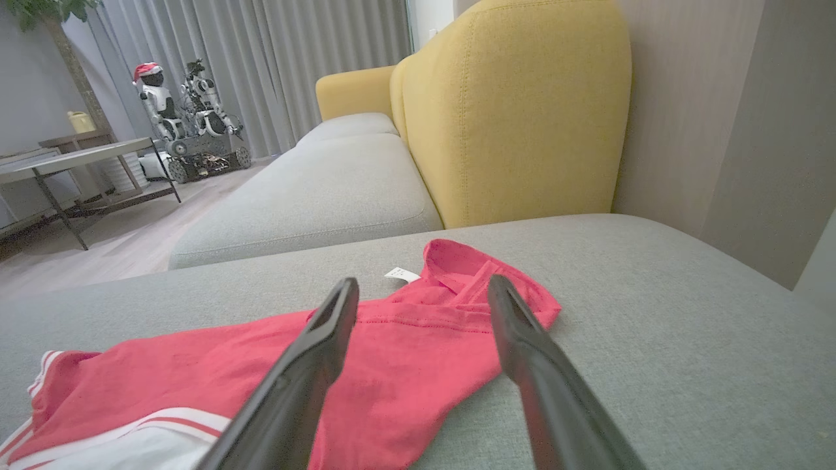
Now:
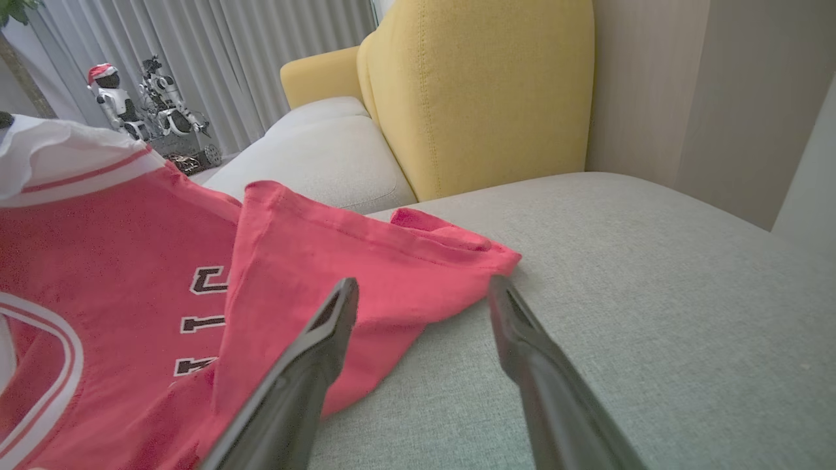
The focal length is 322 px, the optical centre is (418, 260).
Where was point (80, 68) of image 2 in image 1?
[128, 65]
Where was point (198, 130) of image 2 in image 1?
[232, 133]
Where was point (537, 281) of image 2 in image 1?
[565, 323]
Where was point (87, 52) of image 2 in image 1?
[136, 51]
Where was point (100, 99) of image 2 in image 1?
[143, 95]
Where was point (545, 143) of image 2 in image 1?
[574, 182]
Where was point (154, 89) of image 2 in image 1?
[195, 91]
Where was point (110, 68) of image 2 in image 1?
[155, 67]
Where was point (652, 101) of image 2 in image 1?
[683, 151]
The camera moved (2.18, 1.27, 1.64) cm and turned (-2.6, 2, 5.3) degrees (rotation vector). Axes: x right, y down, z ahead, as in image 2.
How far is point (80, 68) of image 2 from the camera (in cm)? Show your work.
Match in image 1: (128, 65)
Lens distortion: too large to triangulate
Depth by eye ≈ 278.5 cm
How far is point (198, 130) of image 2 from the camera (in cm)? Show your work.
Match in image 1: (232, 133)
Lens distortion: small
Without the rotation = (232, 133) rotated by (2.6, -2, -5.3) degrees = (201, 132)
Parallax in x = 201 - 198 = 3 px, too small to triangulate
Depth by eye ≈ 285.2 cm
